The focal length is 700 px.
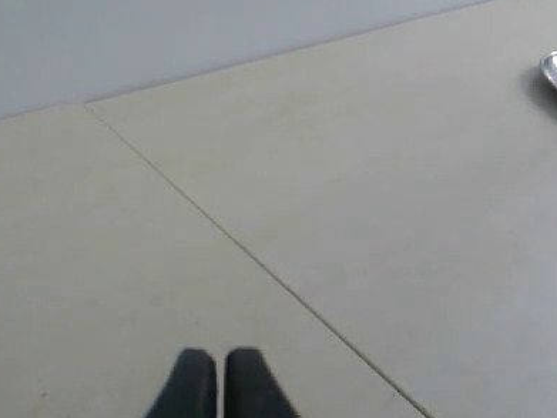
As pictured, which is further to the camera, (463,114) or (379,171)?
(463,114)

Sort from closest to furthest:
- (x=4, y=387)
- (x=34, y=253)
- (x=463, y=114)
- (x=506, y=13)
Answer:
(x=4, y=387) < (x=34, y=253) < (x=463, y=114) < (x=506, y=13)

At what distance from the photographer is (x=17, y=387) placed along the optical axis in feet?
1.330

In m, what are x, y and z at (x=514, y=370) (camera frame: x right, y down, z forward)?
(0.154, 0.106, 0.474)

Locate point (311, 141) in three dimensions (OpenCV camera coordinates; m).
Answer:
(0.031, -0.064, 0.671)

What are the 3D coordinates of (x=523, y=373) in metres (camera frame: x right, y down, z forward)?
(0.159, 0.107, 0.473)

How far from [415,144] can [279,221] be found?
0.199m

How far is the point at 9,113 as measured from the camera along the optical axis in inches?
24.53

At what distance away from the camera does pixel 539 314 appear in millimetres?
522

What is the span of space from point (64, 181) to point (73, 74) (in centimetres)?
12.9

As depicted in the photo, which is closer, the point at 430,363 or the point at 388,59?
the point at 430,363

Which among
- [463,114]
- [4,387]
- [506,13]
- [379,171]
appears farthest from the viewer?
[506,13]

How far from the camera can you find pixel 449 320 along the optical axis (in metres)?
0.503

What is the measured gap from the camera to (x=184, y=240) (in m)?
0.531

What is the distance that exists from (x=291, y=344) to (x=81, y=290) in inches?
5.80

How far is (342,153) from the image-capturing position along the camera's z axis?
66.2cm

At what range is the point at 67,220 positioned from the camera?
53.0cm

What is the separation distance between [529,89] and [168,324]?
55.7 centimetres

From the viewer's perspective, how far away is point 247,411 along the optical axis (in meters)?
0.094

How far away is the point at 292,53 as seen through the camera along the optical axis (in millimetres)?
826

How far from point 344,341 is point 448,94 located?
411 mm

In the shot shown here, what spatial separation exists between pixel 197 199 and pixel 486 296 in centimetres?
23.4

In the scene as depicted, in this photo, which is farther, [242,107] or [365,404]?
[242,107]
